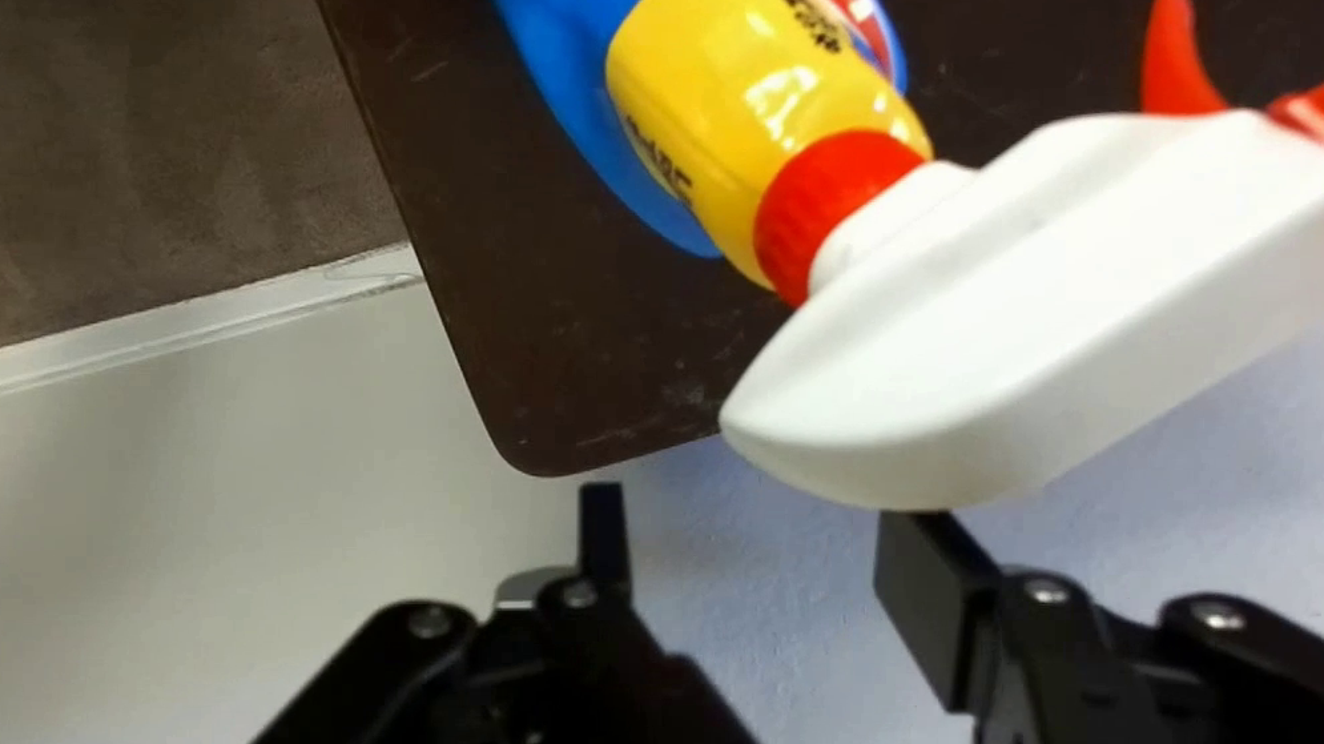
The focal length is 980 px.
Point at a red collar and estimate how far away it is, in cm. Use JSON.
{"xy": [837, 205], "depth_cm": 15.6}
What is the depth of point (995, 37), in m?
0.372
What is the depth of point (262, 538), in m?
0.863
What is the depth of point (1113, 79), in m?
0.390
